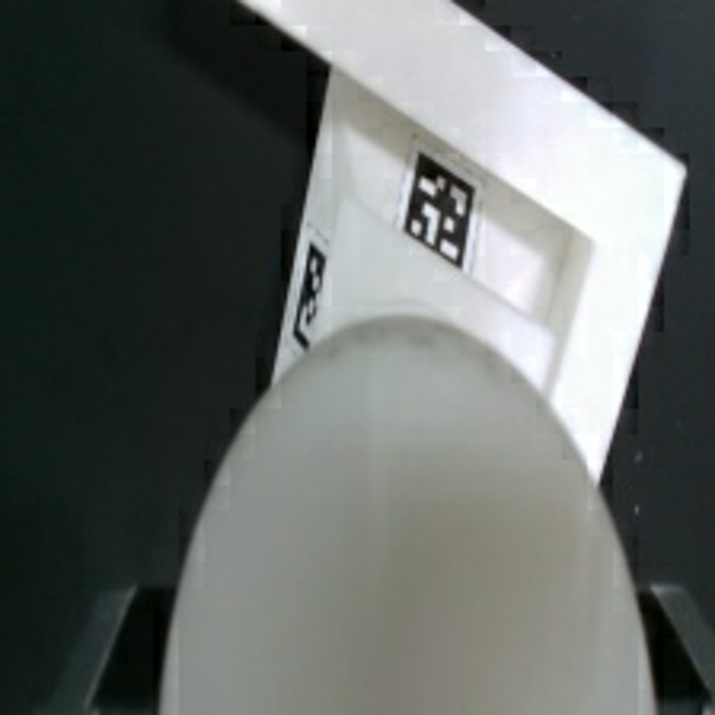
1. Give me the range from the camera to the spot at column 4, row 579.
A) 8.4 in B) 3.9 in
A)
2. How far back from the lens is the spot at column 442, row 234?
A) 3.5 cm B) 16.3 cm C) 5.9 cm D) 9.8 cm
B)
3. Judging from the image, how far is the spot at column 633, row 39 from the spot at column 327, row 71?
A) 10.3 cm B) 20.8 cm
A)
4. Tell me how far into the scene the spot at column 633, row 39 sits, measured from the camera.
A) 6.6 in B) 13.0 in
A)
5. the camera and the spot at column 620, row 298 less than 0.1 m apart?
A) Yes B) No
B)
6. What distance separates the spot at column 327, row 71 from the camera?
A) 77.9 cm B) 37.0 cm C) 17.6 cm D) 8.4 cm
C)
